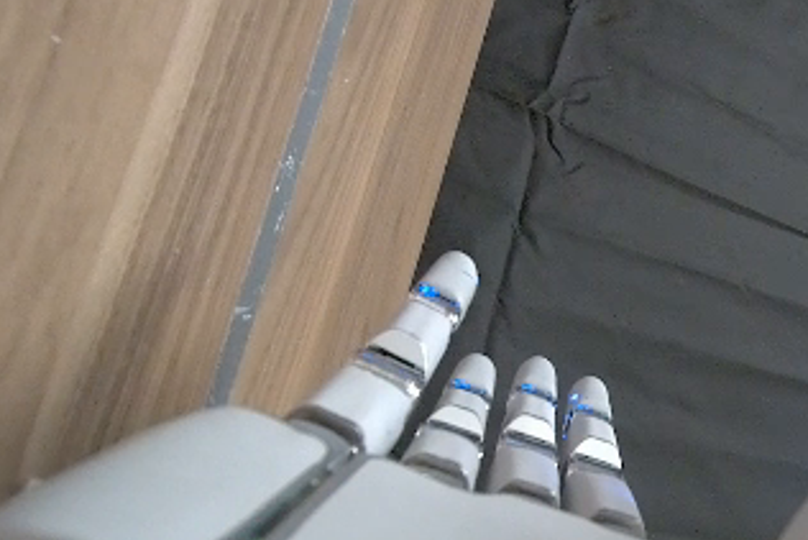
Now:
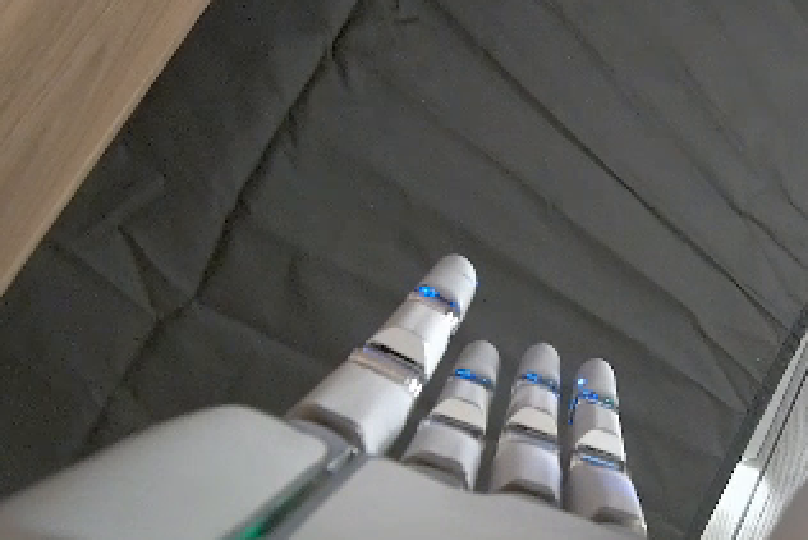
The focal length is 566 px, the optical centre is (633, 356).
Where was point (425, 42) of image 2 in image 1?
[594, 181]
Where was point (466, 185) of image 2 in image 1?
[661, 301]
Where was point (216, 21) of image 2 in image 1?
[427, 242]
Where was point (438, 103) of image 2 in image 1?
[618, 233]
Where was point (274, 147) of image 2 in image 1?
[493, 332]
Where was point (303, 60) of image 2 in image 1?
[498, 244]
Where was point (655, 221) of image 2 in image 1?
out of view
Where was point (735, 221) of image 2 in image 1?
out of view
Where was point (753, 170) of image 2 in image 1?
out of view
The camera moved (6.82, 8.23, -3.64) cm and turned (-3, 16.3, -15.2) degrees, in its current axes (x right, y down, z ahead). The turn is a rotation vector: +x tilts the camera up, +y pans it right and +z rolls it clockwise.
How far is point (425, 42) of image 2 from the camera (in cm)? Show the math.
In image 1: (594, 181)
Lens distortion: small, but non-square pixels can throw off triangulation
Depth by eye ≈ 64.0 cm
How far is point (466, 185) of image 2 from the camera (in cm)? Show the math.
In image 1: (661, 301)
Lens distortion: small, but non-square pixels can throw off triangulation
Depth by eye ≈ 68.6 cm
